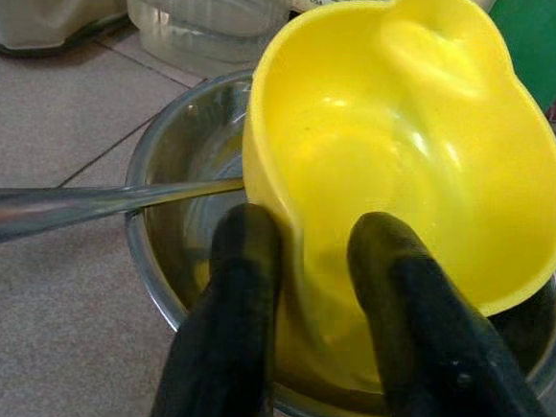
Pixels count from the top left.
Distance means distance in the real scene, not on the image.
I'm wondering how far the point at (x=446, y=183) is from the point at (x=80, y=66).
In the real scene, the point at (x=80, y=66) and the point at (x=446, y=183) are separated by 19.7 cm, point to point.
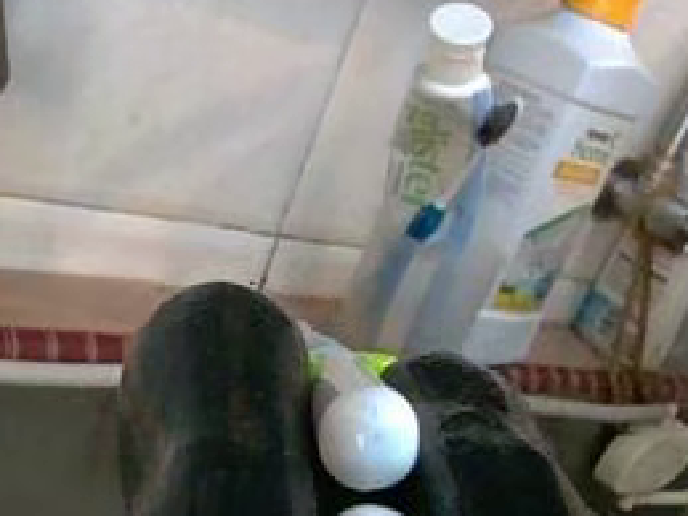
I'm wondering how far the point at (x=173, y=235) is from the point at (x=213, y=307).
In the real scene, the point at (x=213, y=307) and the point at (x=173, y=235) are separated by 47.7 cm, point to point.
